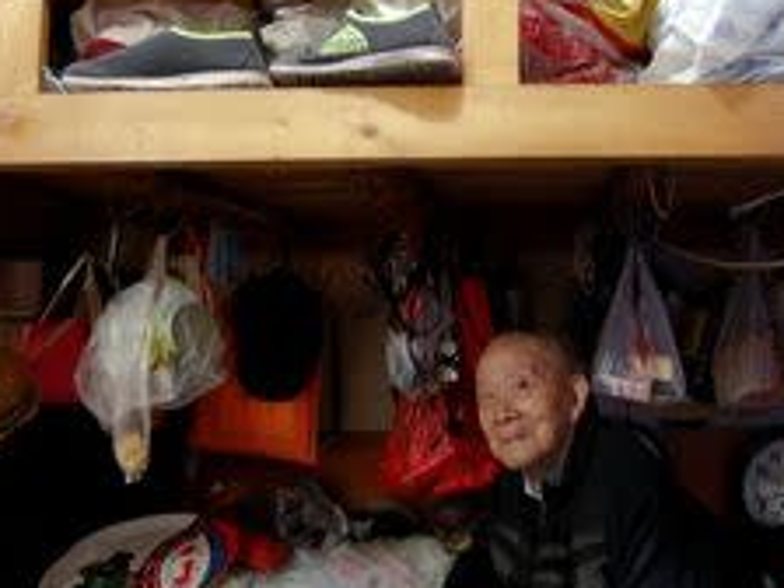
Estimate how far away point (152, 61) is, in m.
1.027
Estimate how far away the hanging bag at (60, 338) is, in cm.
145.7
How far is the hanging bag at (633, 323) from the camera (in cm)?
150.4
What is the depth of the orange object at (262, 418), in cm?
170.0
